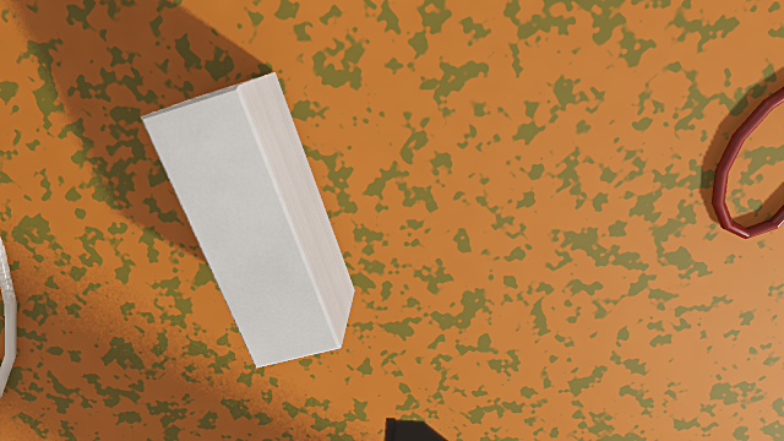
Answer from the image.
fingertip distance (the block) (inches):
3.1
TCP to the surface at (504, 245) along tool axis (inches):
4.7
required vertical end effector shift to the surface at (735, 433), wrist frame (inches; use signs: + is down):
4.0
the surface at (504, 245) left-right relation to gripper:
right
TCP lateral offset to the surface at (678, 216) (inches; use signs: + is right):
5.3
